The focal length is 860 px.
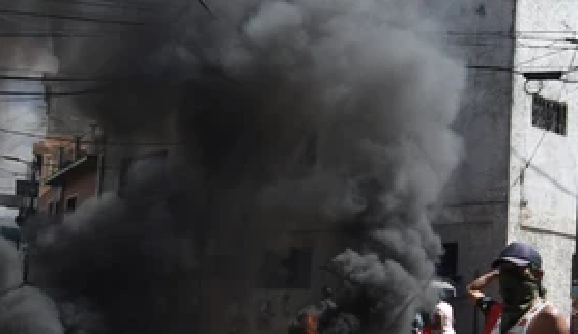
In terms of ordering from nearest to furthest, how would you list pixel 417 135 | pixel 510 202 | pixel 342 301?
1. pixel 342 301
2. pixel 417 135
3. pixel 510 202

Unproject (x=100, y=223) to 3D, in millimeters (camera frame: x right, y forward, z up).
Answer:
(-2257, 10422, -674)

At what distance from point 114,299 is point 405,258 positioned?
11.1 ft

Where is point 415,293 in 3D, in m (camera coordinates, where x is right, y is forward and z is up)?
(1.46, 9.86, -1.46)

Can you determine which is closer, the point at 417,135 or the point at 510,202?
the point at 417,135

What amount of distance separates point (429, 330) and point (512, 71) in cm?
509

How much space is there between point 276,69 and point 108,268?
3.47m

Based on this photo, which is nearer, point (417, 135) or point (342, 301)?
point (342, 301)

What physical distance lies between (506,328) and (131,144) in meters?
10.6

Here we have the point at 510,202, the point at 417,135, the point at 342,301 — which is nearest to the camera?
the point at 342,301

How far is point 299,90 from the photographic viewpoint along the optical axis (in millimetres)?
11640

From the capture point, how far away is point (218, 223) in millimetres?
12097

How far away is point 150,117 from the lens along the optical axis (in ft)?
41.6

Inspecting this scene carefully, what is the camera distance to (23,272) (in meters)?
10.9

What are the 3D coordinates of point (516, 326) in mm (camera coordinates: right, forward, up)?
(925, 3442, -647)

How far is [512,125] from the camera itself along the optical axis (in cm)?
1490

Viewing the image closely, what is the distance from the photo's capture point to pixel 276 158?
11.7 metres

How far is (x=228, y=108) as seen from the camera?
11876 mm

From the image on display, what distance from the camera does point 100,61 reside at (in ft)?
41.8

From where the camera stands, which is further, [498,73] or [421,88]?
[498,73]

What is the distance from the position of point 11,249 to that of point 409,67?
5610 millimetres

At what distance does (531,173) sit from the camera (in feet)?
49.5

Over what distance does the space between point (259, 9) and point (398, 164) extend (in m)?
2.89
